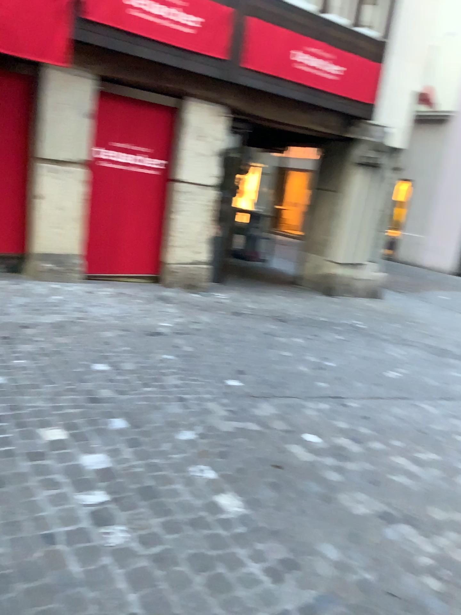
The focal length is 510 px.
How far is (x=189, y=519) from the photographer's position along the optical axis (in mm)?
2084

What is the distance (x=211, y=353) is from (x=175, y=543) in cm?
247

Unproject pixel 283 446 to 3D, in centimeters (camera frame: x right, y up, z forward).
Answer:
(31, -83, 291)

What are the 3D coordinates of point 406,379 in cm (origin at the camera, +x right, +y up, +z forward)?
(164, -74, 475)

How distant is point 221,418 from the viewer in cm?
313

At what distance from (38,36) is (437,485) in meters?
4.40

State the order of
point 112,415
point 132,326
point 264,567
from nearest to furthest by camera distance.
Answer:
point 264,567, point 112,415, point 132,326

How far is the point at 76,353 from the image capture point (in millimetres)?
3668

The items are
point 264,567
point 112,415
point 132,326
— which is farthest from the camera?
point 132,326

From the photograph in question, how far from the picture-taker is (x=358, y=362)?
195 inches

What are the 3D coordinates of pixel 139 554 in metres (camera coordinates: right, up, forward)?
(-0.32, -0.90, 1.81)

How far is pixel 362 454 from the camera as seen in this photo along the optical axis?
9.91ft

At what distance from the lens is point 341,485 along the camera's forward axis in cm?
260

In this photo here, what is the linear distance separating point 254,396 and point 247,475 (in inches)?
43.9

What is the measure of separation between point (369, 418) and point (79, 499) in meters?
2.25

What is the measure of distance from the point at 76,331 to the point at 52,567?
258 cm

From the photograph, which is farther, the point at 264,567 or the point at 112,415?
the point at 112,415

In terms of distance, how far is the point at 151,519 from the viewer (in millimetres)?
2027

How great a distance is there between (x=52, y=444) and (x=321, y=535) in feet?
4.26

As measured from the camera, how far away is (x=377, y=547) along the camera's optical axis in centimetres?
214

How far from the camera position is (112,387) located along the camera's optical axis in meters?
3.24

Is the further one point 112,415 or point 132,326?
point 132,326
